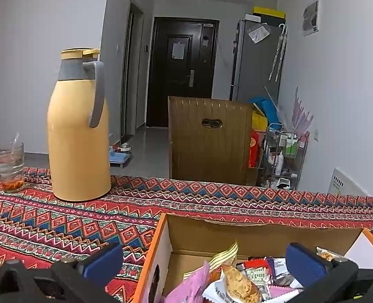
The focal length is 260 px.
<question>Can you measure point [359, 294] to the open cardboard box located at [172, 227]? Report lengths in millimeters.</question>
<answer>about 302mm</answer>
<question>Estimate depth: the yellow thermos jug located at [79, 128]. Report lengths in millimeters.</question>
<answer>about 459mm</answer>
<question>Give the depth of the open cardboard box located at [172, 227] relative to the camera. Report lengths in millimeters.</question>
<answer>about 355mm</answer>
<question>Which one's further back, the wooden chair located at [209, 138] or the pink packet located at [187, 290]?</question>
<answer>the wooden chair</answer>
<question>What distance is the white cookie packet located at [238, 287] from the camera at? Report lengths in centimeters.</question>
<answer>about 21.9cm</answer>
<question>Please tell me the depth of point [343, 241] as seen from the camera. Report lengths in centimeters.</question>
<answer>about 33.5cm</answer>
